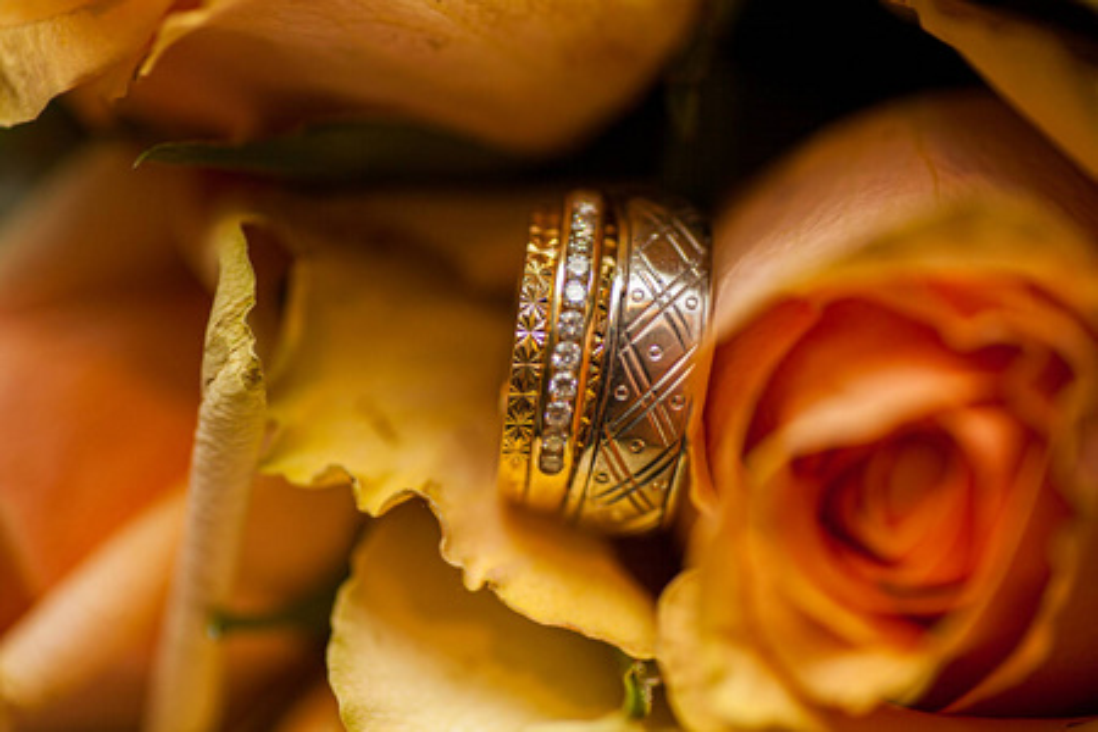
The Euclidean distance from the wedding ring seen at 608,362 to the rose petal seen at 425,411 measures thirteen millimetres.
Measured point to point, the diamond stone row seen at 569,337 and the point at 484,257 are nineteen millimetres apart.
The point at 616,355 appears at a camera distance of ninety-seven millimetres.
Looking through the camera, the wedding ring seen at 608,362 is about ninety-seven millimetres away.
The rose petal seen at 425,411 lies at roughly one hundred four millimetres from the camera.
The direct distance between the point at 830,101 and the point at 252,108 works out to forty millimetres.
